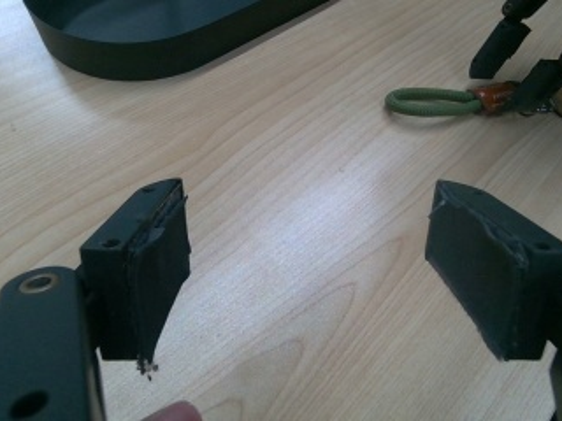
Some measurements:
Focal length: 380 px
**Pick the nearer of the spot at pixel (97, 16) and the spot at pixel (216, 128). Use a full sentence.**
Of the spot at pixel (216, 128) and the spot at pixel (97, 16), the one nearer the lens is the spot at pixel (216, 128).

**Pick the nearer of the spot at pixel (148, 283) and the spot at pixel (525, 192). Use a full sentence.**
Of the spot at pixel (525, 192) and the spot at pixel (148, 283), the one nearer the lens is the spot at pixel (148, 283).

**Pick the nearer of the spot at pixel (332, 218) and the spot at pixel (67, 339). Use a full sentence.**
Of the spot at pixel (67, 339) and the spot at pixel (332, 218), the one nearer the lens is the spot at pixel (67, 339).

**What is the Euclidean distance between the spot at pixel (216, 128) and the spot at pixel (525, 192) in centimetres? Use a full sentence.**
The segment joining the spot at pixel (216, 128) and the spot at pixel (525, 192) has a length of 19.7 cm.

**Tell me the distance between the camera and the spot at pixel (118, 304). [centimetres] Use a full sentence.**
As far as I can tell, the spot at pixel (118, 304) is 7.4 cm from the camera.

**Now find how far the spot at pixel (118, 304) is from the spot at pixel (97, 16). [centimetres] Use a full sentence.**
The distance of the spot at pixel (97, 16) from the spot at pixel (118, 304) is about 30.2 cm.

